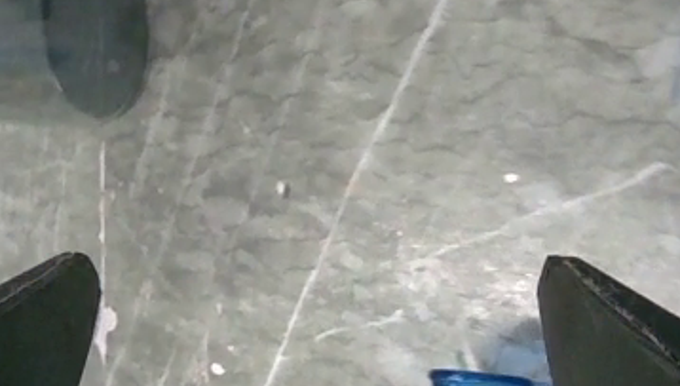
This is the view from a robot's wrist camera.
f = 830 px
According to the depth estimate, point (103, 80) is 15 in from the camera.
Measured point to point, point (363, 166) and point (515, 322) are 3 in apart.
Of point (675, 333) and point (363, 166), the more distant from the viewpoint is point (363, 166).
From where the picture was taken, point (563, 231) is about 10 in away.
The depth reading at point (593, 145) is 9 in.
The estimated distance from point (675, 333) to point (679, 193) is 5 in.
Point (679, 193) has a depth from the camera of 9 in.
